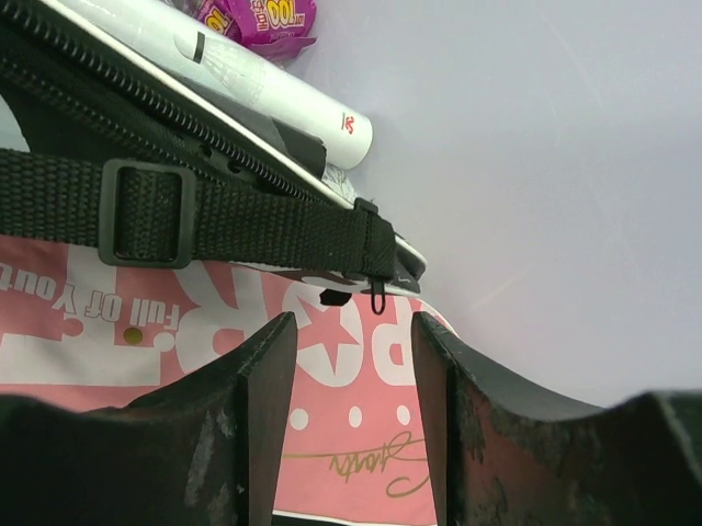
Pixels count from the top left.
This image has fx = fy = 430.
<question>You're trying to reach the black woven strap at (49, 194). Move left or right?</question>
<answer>Left.</answer>
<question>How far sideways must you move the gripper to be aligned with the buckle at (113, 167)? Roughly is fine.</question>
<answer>Left by 5 cm.</answer>
